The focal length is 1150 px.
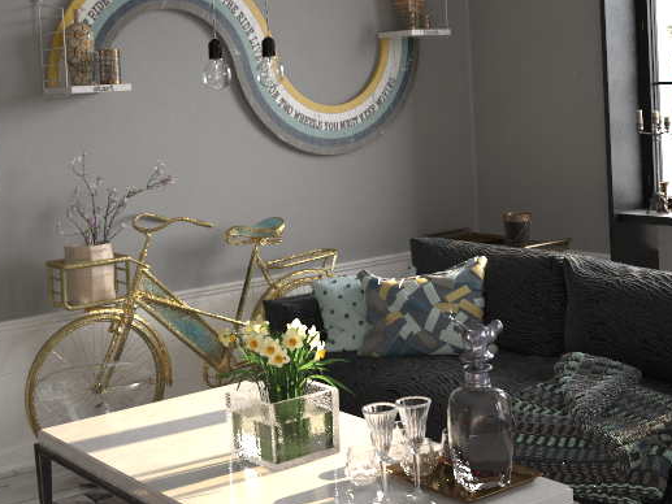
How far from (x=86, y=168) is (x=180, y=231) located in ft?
1.72

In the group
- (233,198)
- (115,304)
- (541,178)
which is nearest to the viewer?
(115,304)

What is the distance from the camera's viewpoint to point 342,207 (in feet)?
18.5

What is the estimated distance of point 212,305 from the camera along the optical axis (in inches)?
207

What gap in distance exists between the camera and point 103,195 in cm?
489

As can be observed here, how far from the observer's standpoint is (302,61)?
5415 mm

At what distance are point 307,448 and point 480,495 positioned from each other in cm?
51

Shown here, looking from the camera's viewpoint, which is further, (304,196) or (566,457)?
(304,196)

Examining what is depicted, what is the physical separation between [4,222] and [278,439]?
2.16 m

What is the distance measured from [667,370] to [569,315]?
0.47 metres

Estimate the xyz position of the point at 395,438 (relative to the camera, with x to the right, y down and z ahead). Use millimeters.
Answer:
(153, 467, 2966)

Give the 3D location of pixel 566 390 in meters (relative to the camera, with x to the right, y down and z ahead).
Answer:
(0.73, 0.44, 3.69)

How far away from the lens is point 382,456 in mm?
2658

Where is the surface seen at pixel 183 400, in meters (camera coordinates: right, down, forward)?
(-0.47, 0.46, 3.68)

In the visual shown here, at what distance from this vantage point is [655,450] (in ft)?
10.7

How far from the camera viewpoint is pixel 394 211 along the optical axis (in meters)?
5.82

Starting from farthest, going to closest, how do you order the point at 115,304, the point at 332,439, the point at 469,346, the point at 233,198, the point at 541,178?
the point at 541,178 > the point at 233,198 > the point at 115,304 > the point at 332,439 > the point at 469,346

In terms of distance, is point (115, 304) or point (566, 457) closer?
point (566, 457)

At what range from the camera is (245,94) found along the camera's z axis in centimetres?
521

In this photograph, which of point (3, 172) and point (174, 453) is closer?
point (174, 453)

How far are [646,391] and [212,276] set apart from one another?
225 cm

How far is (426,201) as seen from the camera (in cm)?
595

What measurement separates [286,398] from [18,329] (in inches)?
79.2
